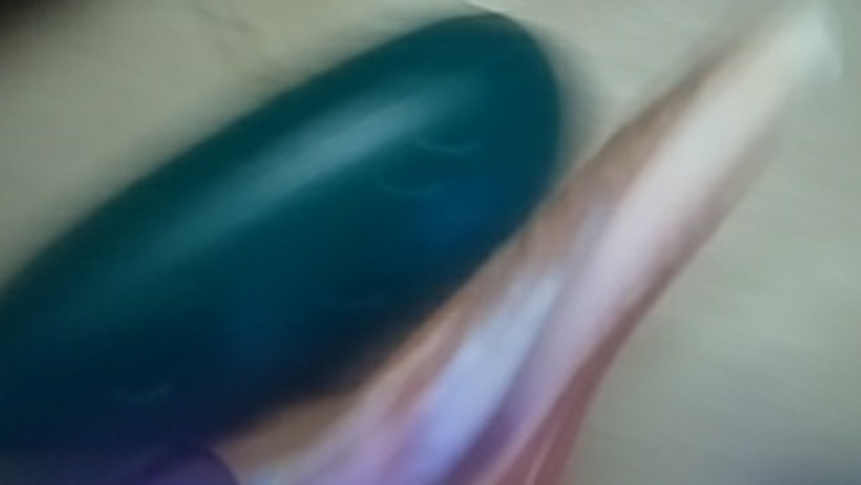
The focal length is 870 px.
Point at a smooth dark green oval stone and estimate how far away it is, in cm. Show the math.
Location: (288, 243)
Endpoints: (180, 157), (321, 386)
Size in pixels = √((321 - 180)² + (386 - 157)²) = 269 px
True size ≈ 2.5 cm
Depth = focal length · true size / size in pixels = 870 · 2.5 / 269 = 8.1 cm
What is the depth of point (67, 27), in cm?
9.3
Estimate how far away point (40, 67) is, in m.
0.092
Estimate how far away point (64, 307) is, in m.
0.073
